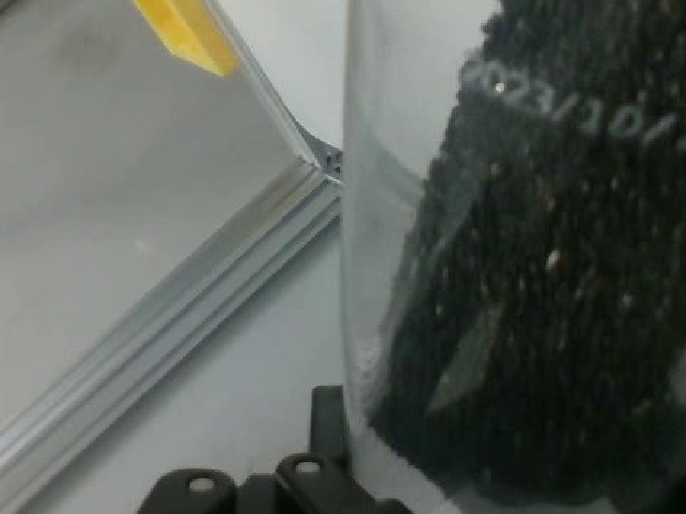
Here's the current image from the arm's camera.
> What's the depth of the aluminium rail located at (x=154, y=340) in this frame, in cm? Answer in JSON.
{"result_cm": 88.4}
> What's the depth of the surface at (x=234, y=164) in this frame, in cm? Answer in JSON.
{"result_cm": 114.6}
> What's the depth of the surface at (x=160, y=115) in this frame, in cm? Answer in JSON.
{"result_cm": 125.8}
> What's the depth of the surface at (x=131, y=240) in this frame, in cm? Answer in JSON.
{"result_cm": 110.2}
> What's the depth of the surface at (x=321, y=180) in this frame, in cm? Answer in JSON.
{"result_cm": 95.6}
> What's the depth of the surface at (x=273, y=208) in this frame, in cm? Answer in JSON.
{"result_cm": 94.2}
